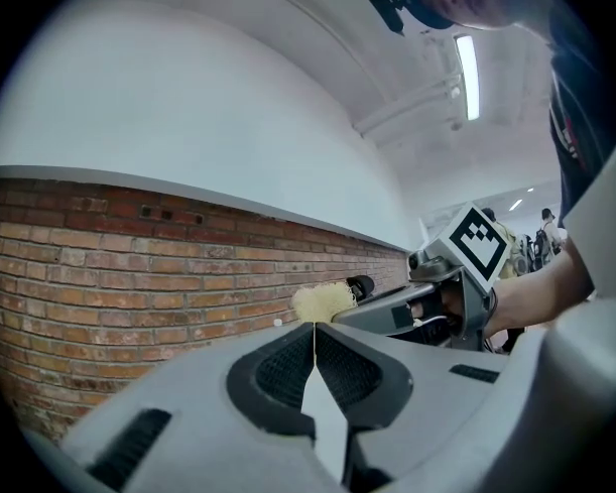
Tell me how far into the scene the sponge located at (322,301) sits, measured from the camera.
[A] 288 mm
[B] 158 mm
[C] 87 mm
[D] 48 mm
B
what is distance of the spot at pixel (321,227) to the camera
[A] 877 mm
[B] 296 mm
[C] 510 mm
A
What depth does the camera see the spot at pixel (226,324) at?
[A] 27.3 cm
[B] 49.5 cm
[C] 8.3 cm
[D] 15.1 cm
B
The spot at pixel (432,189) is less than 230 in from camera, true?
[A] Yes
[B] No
A
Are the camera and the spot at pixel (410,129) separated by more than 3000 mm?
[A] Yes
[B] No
B
